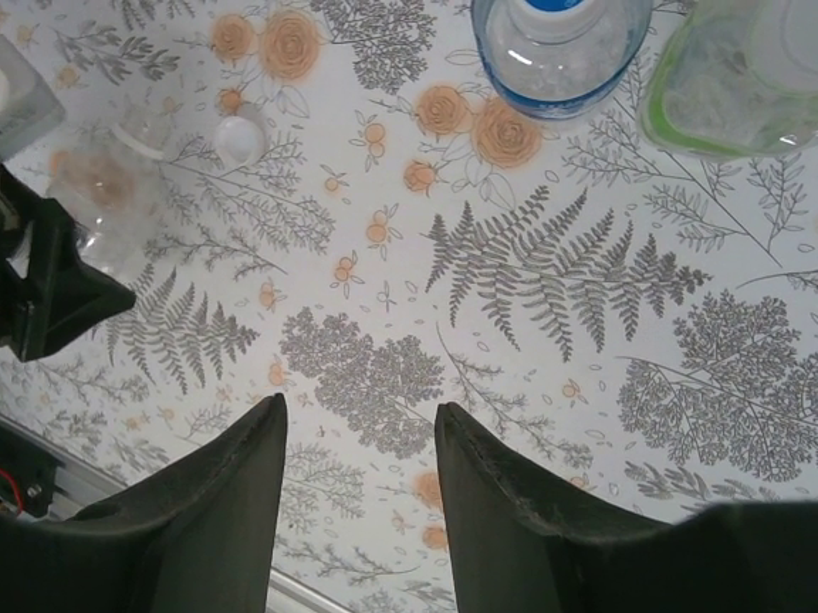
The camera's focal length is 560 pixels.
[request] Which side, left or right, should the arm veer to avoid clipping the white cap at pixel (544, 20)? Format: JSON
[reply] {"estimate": "left"}
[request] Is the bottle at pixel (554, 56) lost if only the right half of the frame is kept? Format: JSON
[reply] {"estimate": "no"}
